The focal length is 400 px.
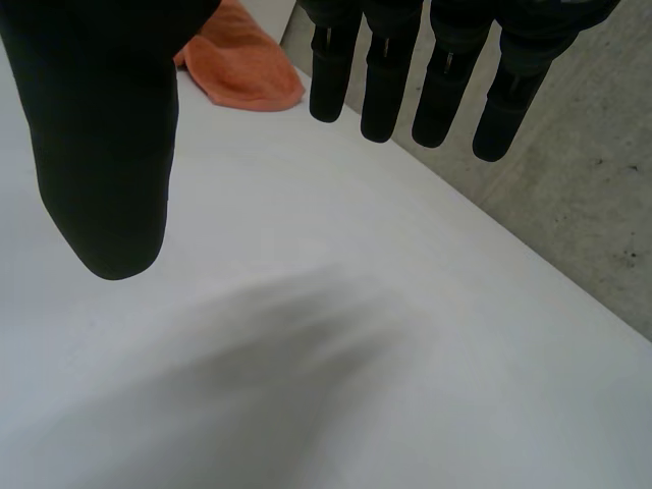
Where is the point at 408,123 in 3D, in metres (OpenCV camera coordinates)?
(0.156, -0.214, 0.732)

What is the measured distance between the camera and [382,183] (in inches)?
20.27

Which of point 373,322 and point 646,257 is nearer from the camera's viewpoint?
point 373,322

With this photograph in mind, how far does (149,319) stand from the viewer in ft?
0.668

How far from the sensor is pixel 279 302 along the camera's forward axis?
255 millimetres

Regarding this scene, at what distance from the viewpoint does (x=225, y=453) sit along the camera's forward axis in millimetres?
170

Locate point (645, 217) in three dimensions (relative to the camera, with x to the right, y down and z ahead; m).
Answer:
(0.433, -0.032, 0.533)

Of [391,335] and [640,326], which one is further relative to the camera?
[640,326]

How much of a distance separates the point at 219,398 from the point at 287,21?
88.1 centimetres

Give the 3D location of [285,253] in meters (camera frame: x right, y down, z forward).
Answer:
(-0.027, 0.009, 0.298)

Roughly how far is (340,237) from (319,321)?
110 millimetres

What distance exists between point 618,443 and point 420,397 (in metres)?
0.190

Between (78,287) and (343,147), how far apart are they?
42.2 centimetres

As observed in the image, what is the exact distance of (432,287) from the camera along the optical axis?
1.178ft

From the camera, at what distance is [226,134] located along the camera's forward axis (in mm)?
409

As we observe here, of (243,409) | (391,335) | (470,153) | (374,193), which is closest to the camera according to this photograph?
(243,409)

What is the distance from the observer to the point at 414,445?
21.7 centimetres

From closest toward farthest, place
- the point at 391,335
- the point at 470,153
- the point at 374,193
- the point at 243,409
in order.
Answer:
the point at 243,409 < the point at 391,335 < the point at 374,193 < the point at 470,153

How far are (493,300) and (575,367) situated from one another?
9.2 centimetres

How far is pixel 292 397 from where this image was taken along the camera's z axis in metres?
0.206

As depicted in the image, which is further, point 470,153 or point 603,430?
point 470,153

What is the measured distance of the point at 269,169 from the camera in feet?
1.290
